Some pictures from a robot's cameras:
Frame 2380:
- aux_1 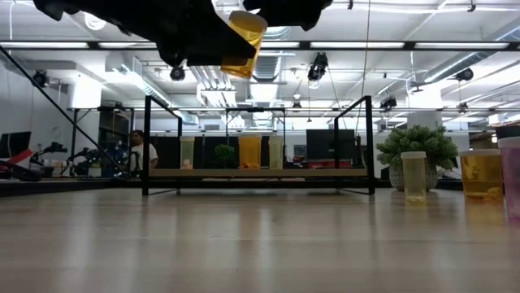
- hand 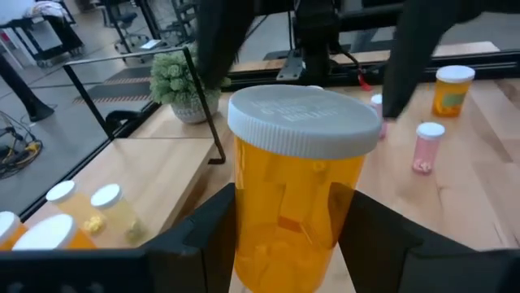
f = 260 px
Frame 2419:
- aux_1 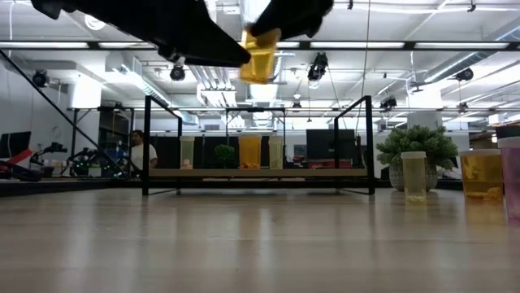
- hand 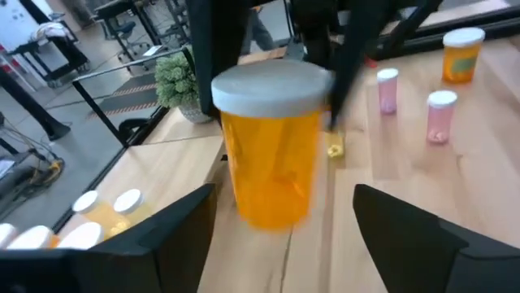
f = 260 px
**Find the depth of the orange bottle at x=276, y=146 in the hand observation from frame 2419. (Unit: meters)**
About 0.09 m

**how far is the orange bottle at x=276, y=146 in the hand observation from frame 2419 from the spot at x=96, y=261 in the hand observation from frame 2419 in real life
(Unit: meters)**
About 0.06 m

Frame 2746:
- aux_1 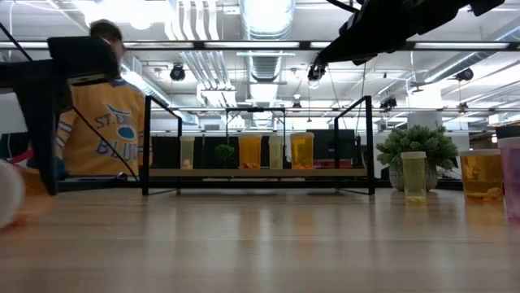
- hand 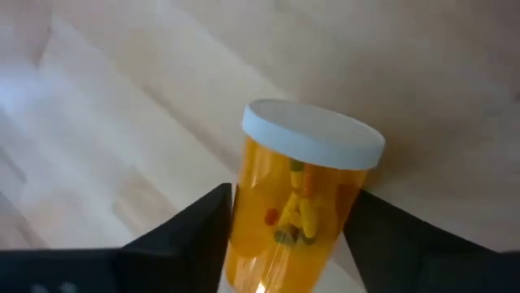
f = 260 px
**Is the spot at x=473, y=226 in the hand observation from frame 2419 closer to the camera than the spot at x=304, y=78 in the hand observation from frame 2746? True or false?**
False

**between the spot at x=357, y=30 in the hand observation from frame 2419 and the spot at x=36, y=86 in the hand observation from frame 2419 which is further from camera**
The spot at x=36, y=86 in the hand observation from frame 2419

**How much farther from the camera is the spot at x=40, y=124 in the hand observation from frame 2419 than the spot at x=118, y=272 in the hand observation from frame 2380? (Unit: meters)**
3.07 m

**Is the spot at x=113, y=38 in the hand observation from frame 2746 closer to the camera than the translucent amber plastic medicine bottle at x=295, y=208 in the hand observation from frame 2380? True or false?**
False

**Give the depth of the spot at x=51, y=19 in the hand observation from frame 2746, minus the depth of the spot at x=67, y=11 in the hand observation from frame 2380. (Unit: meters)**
-4.11 m

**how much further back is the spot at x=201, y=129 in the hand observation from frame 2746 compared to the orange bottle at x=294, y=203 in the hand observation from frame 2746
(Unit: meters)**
About 0.06 m

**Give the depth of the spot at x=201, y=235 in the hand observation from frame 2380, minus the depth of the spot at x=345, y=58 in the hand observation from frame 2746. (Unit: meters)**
-0.04 m

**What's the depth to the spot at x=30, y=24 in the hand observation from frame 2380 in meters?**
About 4.13 m

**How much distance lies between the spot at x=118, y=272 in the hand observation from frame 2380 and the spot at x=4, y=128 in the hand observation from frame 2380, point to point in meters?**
About 3.75 m

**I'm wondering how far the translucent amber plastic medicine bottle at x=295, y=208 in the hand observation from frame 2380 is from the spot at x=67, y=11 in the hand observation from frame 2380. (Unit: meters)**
About 5.75 m

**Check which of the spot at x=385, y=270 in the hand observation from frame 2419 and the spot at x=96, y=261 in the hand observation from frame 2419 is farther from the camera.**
The spot at x=385, y=270 in the hand observation from frame 2419

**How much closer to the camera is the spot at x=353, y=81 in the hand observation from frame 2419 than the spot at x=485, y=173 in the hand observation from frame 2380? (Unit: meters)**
0.22 m

